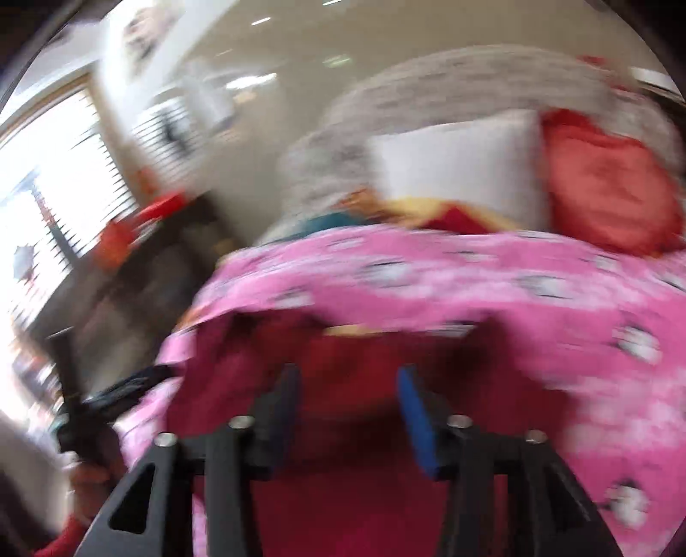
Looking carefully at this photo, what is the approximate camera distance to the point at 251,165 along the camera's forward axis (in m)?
1.22

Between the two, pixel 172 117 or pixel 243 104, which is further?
pixel 172 117

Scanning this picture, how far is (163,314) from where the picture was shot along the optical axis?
2028 mm

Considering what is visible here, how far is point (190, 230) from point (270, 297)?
2072 mm

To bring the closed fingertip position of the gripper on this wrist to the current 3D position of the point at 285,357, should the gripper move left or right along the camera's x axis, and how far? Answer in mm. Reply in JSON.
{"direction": "left", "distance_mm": 58}

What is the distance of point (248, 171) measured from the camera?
49.52 inches

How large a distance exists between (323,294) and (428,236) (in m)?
0.18

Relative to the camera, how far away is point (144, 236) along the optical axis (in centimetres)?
126.5

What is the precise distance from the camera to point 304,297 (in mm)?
312

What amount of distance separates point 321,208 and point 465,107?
1.741ft

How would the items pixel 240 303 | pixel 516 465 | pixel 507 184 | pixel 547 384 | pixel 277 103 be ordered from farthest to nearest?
pixel 277 103
pixel 507 184
pixel 240 303
pixel 547 384
pixel 516 465

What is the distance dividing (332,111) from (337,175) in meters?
0.23

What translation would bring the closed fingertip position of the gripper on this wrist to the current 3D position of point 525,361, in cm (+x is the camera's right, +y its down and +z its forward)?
(14.1, 0.9, 4.1)

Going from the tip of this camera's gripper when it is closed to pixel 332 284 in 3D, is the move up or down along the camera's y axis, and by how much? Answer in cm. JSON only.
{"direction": "up", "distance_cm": 6.1}

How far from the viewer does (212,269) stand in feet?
7.22

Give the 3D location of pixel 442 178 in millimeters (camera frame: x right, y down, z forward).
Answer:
(203, -264, 481)

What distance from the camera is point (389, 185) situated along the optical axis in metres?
0.58

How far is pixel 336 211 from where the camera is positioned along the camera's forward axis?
0.65 metres

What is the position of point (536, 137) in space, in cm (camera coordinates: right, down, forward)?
(41.6, -36.3, 37.5)

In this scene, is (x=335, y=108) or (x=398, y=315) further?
(x=335, y=108)

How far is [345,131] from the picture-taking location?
658 millimetres

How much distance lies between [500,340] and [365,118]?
69.0cm

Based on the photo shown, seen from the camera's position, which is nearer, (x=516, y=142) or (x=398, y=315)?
(x=398, y=315)

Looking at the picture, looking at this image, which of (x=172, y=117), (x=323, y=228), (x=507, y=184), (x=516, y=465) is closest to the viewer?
(x=516, y=465)

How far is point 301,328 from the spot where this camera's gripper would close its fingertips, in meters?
0.15

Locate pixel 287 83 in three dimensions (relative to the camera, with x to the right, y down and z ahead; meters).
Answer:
(-0.242, -0.933, 0.810)

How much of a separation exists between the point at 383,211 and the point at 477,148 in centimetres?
26.0
